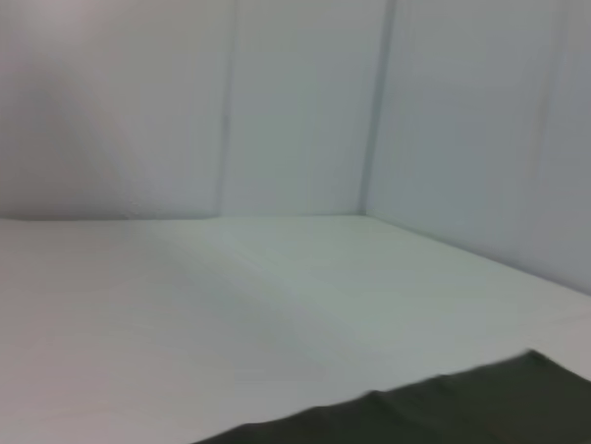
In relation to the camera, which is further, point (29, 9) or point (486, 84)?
point (486, 84)

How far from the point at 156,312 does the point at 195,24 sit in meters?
0.56

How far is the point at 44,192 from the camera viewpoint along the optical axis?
3.126 ft

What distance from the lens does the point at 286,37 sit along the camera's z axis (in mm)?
1111

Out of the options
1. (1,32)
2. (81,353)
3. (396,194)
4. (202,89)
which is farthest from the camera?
(396,194)

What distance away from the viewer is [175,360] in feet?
1.78

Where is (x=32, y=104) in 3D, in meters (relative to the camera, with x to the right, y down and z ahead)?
(-0.395, -0.177, 0.907)

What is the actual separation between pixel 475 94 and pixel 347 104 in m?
0.26

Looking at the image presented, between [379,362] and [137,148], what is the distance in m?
0.61

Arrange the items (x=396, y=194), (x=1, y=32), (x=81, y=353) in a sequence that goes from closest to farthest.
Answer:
1. (x=81, y=353)
2. (x=1, y=32)
3. (x=396, y=194)

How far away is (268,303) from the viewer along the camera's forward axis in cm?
72.0

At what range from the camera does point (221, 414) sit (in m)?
0.46

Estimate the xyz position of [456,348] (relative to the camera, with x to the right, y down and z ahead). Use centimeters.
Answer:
(17.6, 13.9, 65.9)

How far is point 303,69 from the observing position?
1.15 m

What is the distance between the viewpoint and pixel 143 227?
100.4 centimetres

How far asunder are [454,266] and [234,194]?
0.42 metres

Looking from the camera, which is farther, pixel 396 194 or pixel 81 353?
pixel 396 194

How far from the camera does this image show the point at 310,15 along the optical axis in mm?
1129

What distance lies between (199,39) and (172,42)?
0.162 ft

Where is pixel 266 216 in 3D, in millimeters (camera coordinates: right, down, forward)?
(-58, -11, 1200)

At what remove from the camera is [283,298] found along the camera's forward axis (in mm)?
746

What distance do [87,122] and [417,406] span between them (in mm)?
695

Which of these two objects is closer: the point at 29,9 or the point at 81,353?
the point at 81,353
